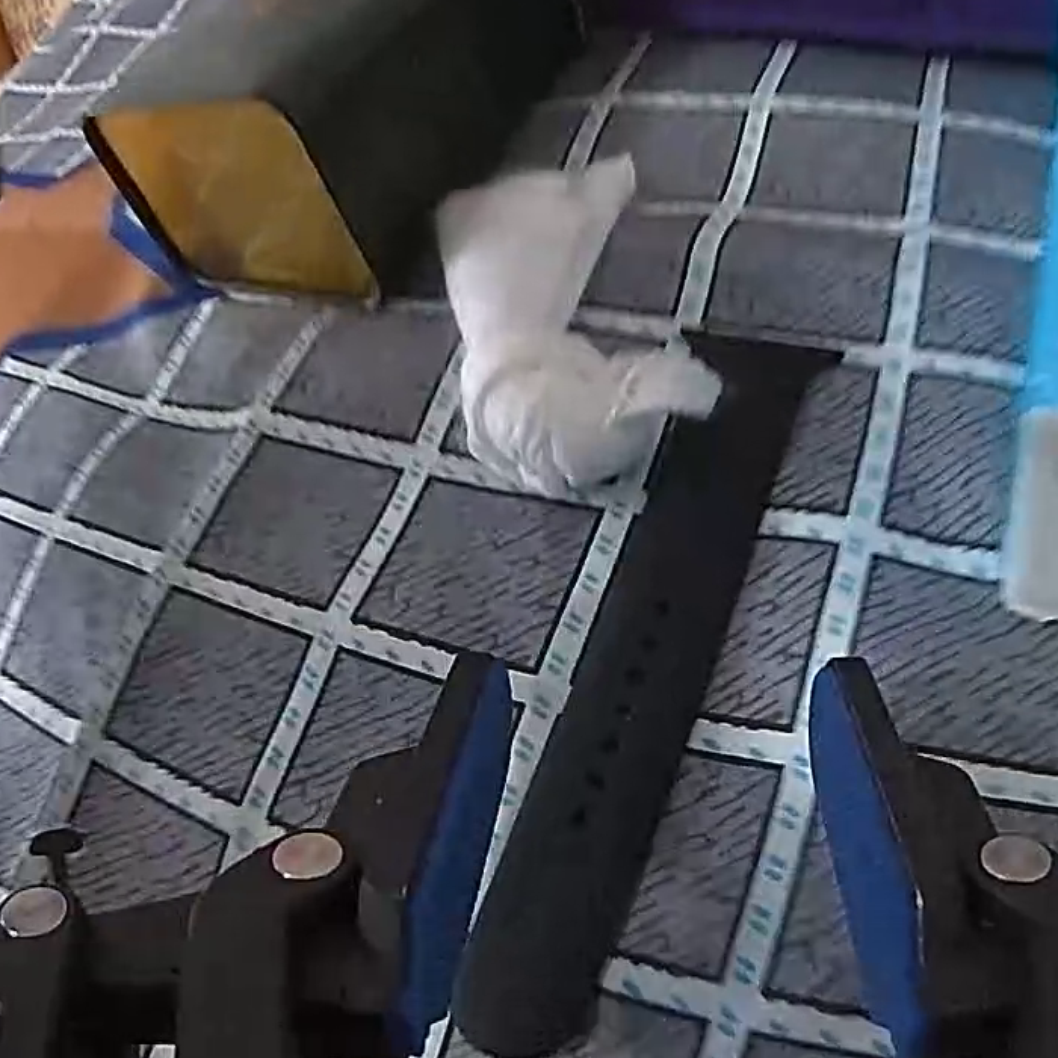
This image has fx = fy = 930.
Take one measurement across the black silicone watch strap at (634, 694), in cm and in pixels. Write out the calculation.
Physical size ≈ 2.0 cm
Edges: (577, 673), (696, 717)
Size in the image = √((696 − 577)² + (717 − 673)²) = 127 px
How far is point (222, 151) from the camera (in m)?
0.18
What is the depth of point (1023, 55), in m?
0.22
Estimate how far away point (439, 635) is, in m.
0.15
